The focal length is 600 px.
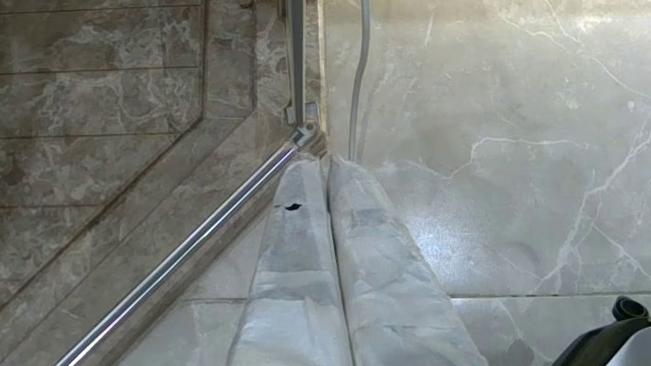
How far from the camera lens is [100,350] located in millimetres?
556

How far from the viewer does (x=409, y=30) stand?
2.315 feet

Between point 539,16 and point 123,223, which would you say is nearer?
point 123,223

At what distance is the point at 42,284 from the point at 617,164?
0.621 metres

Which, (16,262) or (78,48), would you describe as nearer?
(16,262)

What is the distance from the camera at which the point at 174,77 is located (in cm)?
66.1

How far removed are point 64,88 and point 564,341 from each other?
59.5 centimetres

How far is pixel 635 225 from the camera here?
0.652 metres

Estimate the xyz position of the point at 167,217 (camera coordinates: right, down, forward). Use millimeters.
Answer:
(-163, 36, 596)

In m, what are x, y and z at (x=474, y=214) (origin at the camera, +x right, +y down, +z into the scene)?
(0.155, 0.034, 0.648)

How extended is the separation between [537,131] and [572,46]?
114 mm

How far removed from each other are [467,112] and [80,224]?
0.437 m

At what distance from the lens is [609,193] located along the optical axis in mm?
661

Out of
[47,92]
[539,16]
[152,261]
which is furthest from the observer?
[539,16]

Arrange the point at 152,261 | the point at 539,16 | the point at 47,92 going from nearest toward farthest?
1. the point at 152,261
2. the point at 47,92
3. the point at 539,16

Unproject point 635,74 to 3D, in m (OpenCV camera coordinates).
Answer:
(0.341, -0.120, 0.701)

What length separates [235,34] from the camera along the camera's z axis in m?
0.680

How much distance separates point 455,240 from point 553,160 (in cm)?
14.2

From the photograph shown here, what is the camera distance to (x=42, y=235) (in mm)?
598

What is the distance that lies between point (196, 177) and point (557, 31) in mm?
442

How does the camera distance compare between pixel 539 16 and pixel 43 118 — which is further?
pixel 539 16

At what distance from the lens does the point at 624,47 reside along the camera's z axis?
27.93 inches

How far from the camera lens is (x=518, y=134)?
67.5cm
